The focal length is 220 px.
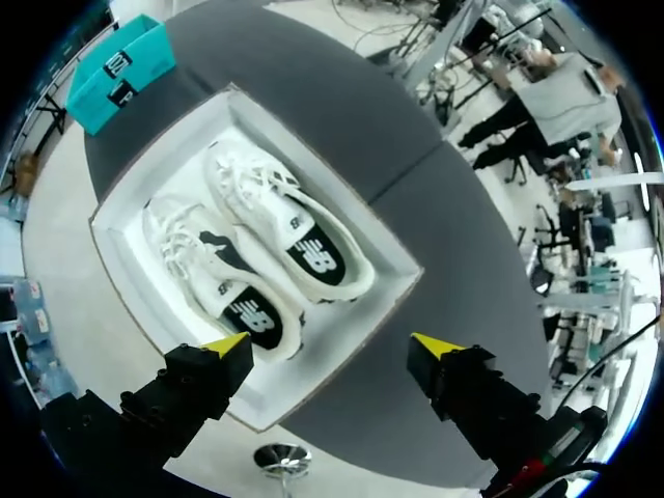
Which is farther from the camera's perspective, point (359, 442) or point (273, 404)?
point (359, 442)

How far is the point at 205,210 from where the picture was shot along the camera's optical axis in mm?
271

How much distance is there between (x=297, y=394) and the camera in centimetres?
22.2

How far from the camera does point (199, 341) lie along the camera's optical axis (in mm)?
258

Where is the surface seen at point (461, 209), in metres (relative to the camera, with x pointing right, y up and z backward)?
(0.282, 0.099, -0.412)

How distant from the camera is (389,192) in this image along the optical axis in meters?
0.370

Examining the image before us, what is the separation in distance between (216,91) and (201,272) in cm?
37.9

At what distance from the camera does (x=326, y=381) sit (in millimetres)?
217

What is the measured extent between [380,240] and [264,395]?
0.933 ft

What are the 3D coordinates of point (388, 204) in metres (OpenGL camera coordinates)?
(0.099, 0.086, -0.367)

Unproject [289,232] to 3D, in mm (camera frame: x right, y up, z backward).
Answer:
(-46, 23, -235)

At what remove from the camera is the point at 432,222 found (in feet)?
1.269

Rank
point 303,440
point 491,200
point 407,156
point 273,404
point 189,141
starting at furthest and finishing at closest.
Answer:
point 491,200
point 407,156
point 303,440
point 189,141
point 273,404

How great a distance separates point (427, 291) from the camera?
371mm

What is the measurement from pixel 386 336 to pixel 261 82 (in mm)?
549

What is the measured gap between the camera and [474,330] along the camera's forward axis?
39.7 cm

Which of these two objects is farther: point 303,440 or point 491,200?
point 491,200

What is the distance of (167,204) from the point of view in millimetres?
222

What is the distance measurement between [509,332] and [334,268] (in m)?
0.556

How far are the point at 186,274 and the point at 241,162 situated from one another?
15.1 cm

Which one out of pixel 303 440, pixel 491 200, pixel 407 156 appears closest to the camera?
pixel 303 440

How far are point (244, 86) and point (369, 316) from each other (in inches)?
18.98
